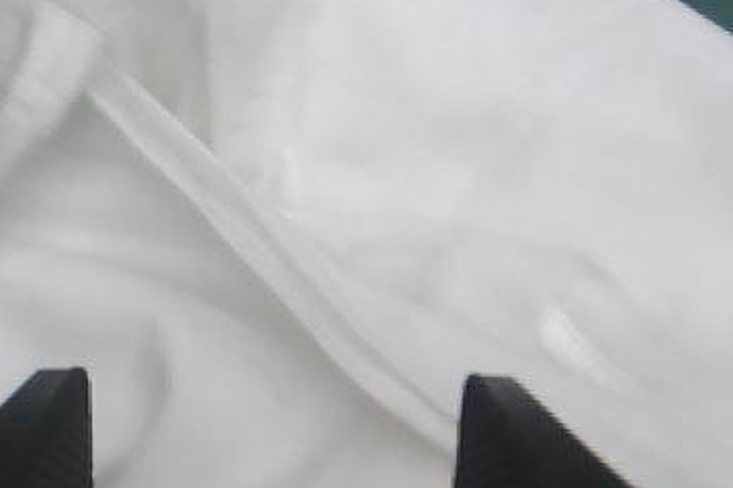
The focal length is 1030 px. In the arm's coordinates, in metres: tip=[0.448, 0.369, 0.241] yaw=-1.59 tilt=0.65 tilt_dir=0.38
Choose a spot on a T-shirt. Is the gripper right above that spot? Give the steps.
T-shirt: at (432, 202)
Where the gripper would land: (421, 431)
Error right in the image ≈ 0.005 m
Error up in the image ≈ 0.055 m
Image right, in the arm's axes = (cos(yaw), sin(yaw)) = (cos(-1.59), sin(-1.59)) = (-0.019, -1.000)
Image up, in the arm's axes = (-sin(yaw), cos(yaw)) = (1.000, -0.019)
Move = error right · image right + error up · image up = 0.005 · (-0.019, -1.000) + 0.055 · (1.000, -0.019) = (0.055, -0.006) m
Goal = tip + move = (0.448, 0.369) + (0.055, -0.006) = (0.503, 0.363) m
Distance to move = √(0.055² + (-0.006)²) = 0.055 m
Lined up (within 0.02 m)? 0.055 ≥ 0.02, so no
